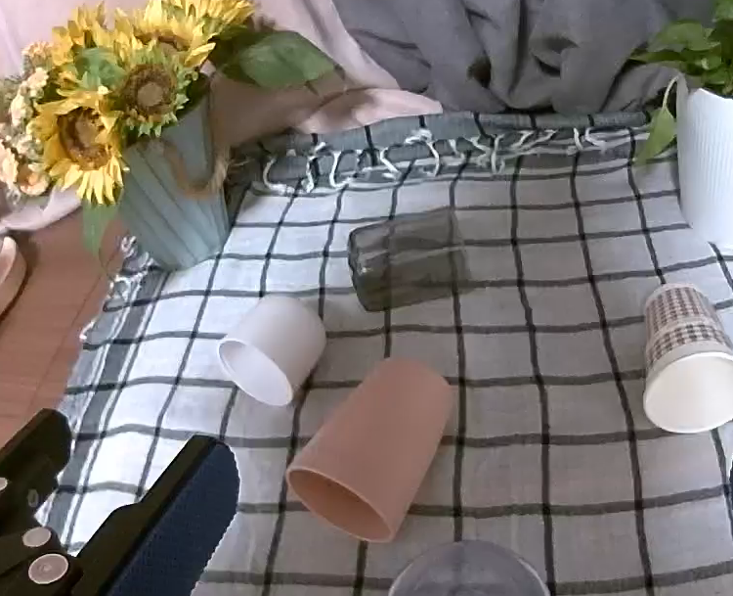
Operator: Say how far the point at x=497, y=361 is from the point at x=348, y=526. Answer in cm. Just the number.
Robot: 16.7
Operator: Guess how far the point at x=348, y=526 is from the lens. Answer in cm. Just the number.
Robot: 36.8
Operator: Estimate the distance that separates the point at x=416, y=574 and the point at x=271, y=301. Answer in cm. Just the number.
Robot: 27.2
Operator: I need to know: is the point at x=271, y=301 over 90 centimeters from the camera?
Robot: No
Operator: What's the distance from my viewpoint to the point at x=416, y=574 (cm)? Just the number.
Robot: 22.2
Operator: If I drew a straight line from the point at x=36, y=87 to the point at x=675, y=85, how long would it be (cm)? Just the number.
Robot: 54.1
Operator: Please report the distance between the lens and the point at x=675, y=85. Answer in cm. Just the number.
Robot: 43.6
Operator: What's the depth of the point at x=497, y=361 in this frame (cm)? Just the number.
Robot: 44.4
